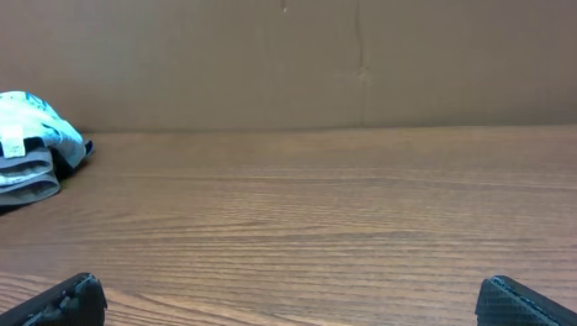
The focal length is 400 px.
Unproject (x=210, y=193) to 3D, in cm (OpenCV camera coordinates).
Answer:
(-10.3, 4.0, 52.9)

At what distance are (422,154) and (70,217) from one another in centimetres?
47.0

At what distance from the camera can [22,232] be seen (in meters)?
0.514

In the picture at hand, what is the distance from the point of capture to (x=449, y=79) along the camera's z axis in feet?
1.831

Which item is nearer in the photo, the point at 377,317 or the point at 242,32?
the point at 377,317

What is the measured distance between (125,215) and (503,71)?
534 millimetres

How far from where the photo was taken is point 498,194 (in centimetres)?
42.6

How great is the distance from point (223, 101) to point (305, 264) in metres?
0.387

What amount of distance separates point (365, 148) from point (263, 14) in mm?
246

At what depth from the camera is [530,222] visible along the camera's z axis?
14.91 inches

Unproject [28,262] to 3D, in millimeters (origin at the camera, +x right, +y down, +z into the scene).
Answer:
(-293, 112, 453)

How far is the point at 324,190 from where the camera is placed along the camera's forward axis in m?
0.487

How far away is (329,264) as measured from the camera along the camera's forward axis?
0.374m

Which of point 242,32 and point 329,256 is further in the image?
point 242,32

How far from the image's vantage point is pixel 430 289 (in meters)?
0.328

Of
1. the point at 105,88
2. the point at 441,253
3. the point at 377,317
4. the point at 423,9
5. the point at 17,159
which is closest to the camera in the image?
the point at 377,317

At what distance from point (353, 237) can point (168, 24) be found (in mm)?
456

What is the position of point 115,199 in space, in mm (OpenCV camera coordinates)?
(-239, 50, 553)

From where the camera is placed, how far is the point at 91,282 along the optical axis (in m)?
0.092

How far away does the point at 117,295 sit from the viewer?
380 mm

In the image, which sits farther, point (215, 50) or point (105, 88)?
point (105, 88)

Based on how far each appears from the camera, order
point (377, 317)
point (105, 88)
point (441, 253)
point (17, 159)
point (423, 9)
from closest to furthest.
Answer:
point (377, 317) → point (441, 253) → point (423, 9) → point (17, 159) → point (105, 88)

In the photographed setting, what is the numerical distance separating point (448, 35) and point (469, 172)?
7.45 inches
